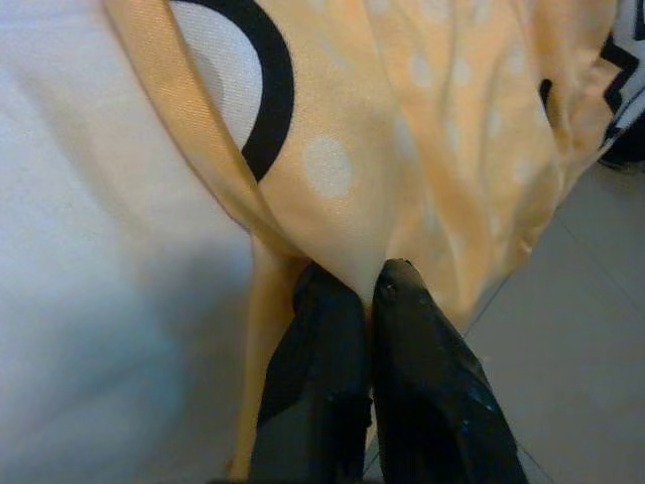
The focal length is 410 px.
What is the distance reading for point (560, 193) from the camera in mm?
191

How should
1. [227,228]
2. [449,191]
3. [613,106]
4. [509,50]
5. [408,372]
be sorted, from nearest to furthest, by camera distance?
[408,372]
[227,228]
[449,191]
[509,50]
[613,106]

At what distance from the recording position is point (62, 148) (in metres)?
0.074

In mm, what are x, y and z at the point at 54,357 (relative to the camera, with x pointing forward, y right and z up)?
(74, -49, -20)

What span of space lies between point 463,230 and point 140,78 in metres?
0.107

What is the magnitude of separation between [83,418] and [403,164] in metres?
0.089

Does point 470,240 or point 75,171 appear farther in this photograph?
point 470,240

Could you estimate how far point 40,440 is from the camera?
75 mm

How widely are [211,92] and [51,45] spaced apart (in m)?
0.029

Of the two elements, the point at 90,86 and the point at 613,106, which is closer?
the point at 90,86

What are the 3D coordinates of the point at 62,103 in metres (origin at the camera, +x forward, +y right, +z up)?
(0.074, -0.048, 0.026)

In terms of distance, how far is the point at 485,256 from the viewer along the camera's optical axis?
0.491ft

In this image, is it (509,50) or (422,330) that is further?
(509,50)

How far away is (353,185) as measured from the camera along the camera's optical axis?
0.081 meters

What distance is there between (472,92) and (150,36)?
10.9 centimetres

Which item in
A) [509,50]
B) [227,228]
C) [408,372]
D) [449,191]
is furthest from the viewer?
[509,50]

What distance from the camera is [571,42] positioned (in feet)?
0.597

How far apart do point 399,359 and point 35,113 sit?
2.99 inches

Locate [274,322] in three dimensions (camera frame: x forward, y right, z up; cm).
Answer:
(9.6, -1.2, -1.8)

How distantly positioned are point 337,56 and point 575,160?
0.552ft

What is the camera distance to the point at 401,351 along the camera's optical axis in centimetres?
6.5

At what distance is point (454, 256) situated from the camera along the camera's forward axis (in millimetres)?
141

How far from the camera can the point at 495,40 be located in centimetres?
15.2
